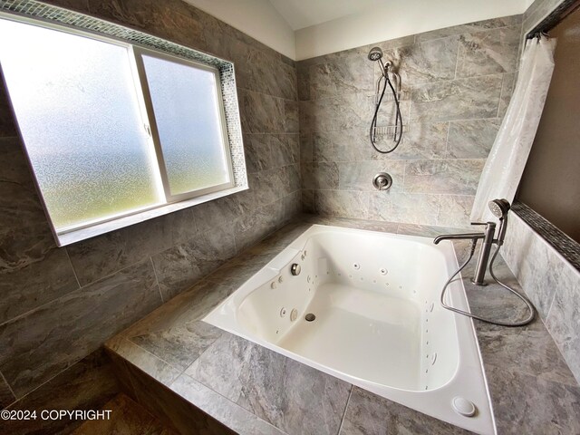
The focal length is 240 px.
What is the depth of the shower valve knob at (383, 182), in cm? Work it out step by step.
Endpoints: (372, 181), (392, 181)
Physical span ≈ 18.3 cm
Span in pixels = 392 - 372 = 20 px
Distance from the camera = focal length × physical span / span in pixels = 240 × 18.3 / 20 = 219.6 cm
